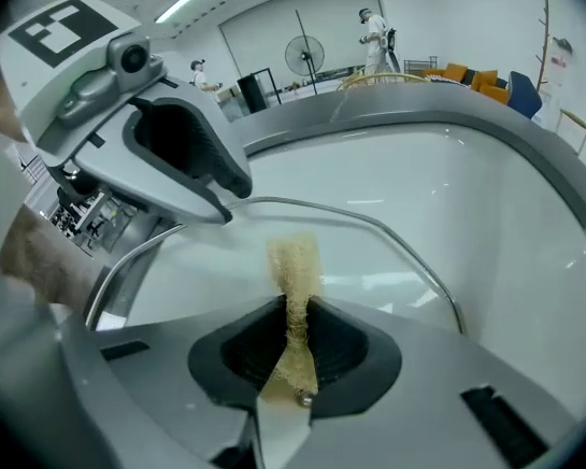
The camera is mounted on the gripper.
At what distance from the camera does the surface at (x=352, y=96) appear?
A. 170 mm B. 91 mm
A.
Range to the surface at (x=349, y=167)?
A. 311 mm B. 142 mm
B.
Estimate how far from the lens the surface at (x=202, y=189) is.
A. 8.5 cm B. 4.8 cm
A.
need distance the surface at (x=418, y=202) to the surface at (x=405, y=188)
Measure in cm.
2.1 cm.
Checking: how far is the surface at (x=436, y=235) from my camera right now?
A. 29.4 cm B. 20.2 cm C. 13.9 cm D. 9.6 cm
C.
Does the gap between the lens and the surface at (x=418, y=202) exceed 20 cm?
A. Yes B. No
B.
